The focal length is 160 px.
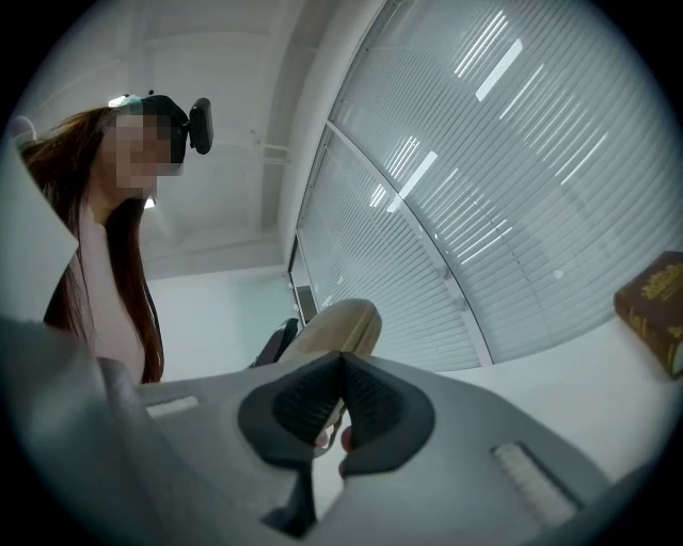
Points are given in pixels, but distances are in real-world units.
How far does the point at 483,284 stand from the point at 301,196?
148.9 centimetres

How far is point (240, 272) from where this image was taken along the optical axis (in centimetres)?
219.4

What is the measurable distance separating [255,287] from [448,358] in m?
2.369

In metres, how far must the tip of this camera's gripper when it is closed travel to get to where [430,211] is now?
0.503

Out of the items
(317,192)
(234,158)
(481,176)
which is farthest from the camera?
(234,158)

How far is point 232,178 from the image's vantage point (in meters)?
1.861

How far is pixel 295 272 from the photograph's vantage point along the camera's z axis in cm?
245.5

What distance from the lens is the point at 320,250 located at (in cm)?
124.1

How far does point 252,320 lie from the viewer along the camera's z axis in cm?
192.2

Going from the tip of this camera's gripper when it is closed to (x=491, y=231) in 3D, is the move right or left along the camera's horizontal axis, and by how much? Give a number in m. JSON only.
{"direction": "right", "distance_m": 0.375}

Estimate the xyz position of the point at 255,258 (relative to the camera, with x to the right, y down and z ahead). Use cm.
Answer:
(-145.4, -20.9, 248.7)

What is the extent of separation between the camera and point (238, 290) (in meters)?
2.047

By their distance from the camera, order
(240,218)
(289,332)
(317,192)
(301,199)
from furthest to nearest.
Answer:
1. (240,218)
2. (301,199)
3. (317,192)
4. (289,332)

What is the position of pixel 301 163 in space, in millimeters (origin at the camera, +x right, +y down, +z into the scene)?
(-389, -1013, 1326)

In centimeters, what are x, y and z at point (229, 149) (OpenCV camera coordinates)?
(-144.1, -155.3, 150.9)

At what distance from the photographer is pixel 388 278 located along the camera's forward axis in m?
0.648

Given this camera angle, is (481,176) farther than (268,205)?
No

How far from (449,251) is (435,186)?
8.06 inches

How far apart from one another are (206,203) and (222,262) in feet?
3.276

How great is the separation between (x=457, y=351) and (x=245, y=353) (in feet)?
7.105

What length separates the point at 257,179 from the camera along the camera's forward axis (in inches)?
77.23

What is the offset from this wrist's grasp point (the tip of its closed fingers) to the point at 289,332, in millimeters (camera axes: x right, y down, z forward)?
(-49, 11, 52)

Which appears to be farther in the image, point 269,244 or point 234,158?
point 269,244

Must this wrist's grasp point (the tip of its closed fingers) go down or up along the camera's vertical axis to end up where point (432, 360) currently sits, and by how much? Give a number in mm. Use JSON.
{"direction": "down", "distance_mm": 265}

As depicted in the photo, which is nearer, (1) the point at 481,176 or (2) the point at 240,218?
(1) the point at 481,176

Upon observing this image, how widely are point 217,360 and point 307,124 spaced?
9.010 ft

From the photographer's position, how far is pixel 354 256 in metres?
0.849
